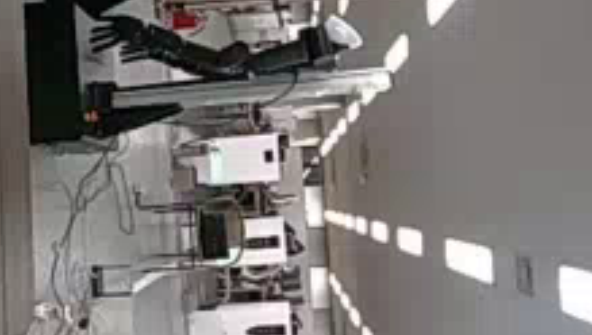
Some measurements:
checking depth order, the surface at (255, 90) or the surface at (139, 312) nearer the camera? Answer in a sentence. The surface at (255, 90) sits closer.
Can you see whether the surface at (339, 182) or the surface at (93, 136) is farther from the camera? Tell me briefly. Farther: the surface at (339, 182)
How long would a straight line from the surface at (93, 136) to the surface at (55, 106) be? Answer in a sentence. It comes to 0.25 m.
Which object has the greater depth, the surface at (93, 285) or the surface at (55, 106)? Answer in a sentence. The surface at (93, 285) is further.
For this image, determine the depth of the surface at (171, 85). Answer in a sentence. That's 2.47 m.
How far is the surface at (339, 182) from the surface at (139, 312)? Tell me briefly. ~3.75 m
